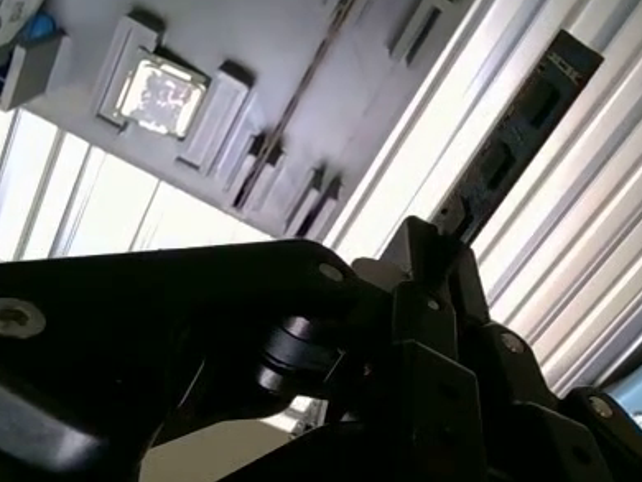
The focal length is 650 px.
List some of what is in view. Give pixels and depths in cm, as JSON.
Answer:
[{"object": "ram", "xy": [522, 127], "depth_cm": 12.9}]

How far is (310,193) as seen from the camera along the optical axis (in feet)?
1.151

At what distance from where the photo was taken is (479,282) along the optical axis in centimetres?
13.9

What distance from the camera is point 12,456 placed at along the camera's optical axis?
0.233 ft

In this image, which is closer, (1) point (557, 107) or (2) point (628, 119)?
(1) point (557, 107)

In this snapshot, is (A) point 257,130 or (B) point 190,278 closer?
(B) point 190,278

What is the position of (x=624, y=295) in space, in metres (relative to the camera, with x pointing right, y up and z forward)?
(0.186, -0.033, 0.379)

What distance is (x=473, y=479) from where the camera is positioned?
72 mm

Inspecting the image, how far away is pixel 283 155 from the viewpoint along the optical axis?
13.88 inches

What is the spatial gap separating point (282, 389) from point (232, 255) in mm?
22

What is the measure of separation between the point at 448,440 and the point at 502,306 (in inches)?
12.92

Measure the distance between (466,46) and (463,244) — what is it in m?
0.210

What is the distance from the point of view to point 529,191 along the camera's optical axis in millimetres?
355

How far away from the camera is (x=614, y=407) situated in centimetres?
11.2

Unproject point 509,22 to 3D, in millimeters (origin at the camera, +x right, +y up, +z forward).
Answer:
(93, 107, 317)

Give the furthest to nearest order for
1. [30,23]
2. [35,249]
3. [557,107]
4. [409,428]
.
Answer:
[35,249]
[30,23]
[557,107]
[409,428]

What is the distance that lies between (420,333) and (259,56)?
0.840ft

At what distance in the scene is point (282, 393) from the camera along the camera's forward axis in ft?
0.337
